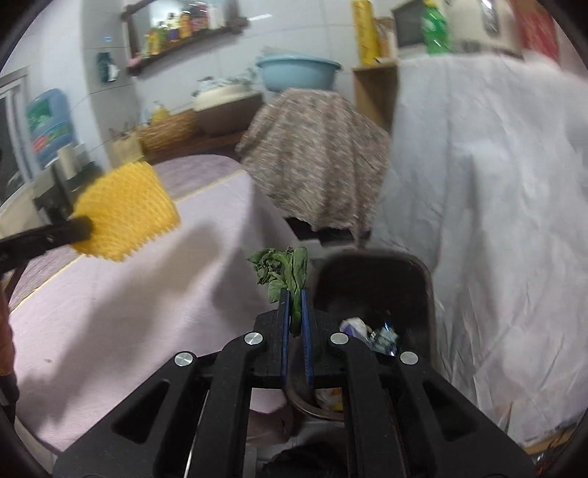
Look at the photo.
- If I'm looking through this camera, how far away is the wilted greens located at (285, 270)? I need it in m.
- 0.143m
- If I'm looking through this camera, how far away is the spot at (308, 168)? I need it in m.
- 0.816m
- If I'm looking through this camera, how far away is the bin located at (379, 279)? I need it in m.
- 0.445m
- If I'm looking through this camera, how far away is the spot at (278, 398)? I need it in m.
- 0.219m
